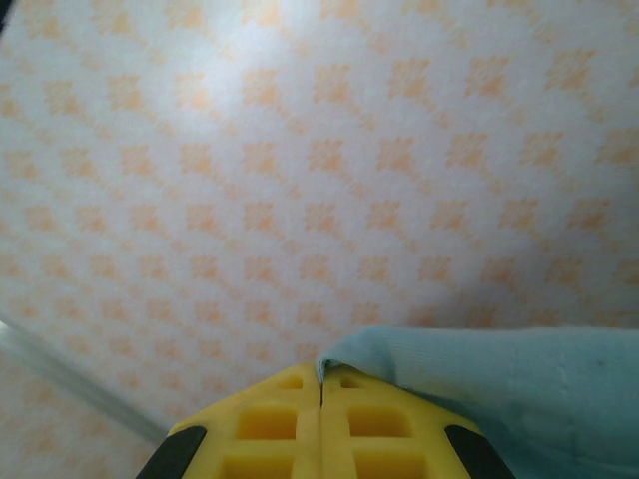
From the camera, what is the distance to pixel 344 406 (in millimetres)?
70

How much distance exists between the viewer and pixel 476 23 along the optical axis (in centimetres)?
44.0

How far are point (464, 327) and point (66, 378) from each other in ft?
2.588

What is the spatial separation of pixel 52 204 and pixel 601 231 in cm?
83.1

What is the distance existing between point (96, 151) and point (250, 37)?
28.9 cm

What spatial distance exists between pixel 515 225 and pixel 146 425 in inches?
33.25

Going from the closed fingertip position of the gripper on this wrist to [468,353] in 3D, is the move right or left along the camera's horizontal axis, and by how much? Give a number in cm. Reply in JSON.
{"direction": "right", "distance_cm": 2.7}

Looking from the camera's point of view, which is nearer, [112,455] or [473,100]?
[473,100]

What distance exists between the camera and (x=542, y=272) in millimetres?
581

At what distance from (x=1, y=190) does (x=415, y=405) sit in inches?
30.58

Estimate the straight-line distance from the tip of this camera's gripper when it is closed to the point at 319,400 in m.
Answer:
0.022

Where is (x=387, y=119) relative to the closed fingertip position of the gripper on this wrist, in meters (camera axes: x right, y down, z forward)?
(0.082, -0.186, 0.409)

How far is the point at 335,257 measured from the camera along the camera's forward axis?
0.612 metres

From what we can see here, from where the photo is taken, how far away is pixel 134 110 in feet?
1.758

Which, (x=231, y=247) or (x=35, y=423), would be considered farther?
(x=35, y=423)

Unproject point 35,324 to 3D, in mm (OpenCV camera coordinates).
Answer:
(-566, 174, 759)

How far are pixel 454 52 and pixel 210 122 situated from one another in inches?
12.76

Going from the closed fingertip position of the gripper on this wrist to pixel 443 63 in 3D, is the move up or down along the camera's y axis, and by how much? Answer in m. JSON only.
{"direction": "up", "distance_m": 0.242}

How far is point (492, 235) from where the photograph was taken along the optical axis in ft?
1.844

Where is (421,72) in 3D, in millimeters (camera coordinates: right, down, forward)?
(119, -199, 471)

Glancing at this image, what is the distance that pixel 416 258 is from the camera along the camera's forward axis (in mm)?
596

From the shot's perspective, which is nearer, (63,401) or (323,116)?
(323,116)

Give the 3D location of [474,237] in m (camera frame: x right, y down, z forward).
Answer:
(0.220, 0.001, 0.567)

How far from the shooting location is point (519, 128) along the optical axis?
0.489 m

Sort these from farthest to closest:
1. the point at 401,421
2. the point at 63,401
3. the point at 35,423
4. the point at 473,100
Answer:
the point at 63,401, the point at 35,423, the point at 473,100, the point at 401,421

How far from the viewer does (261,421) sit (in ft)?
0.234

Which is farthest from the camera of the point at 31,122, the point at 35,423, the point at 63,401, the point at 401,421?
the point at 63,401
